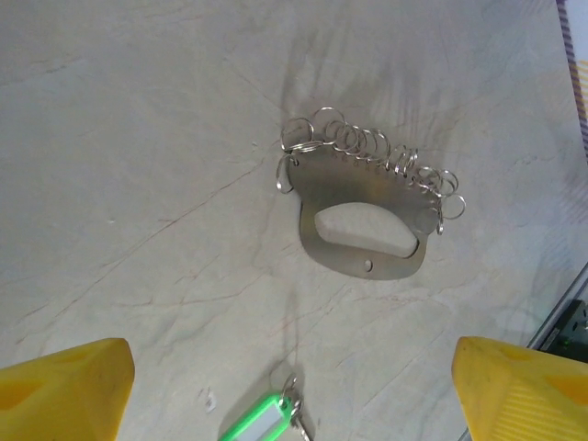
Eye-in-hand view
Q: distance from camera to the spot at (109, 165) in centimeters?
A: 16.0
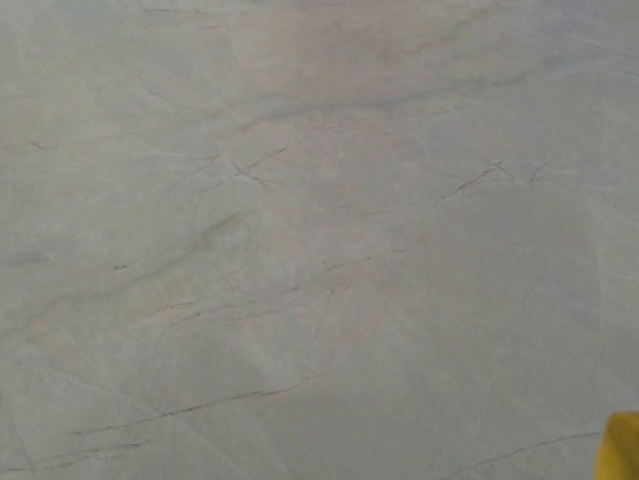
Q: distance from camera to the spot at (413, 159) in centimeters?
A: 24.2
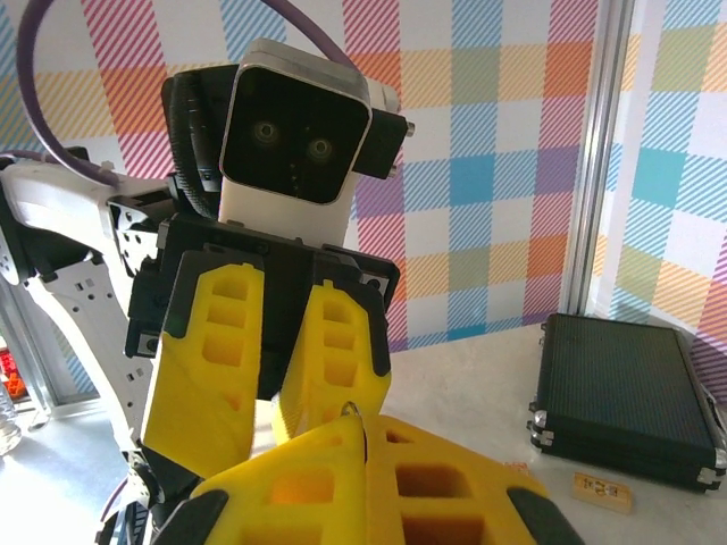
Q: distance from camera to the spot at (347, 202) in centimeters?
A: 17.7
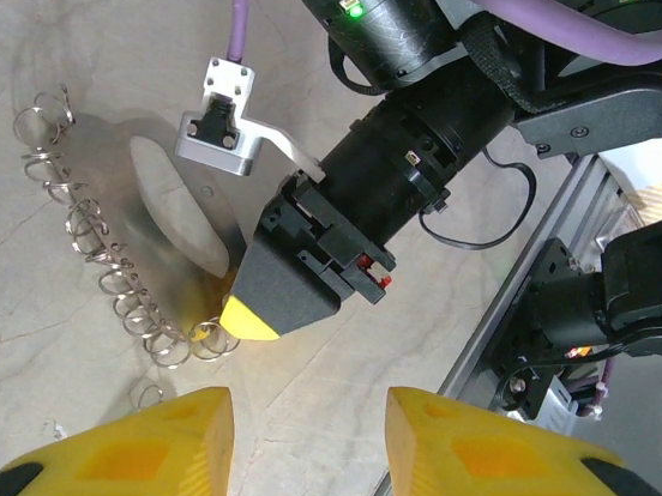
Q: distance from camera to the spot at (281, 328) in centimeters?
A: 24.7
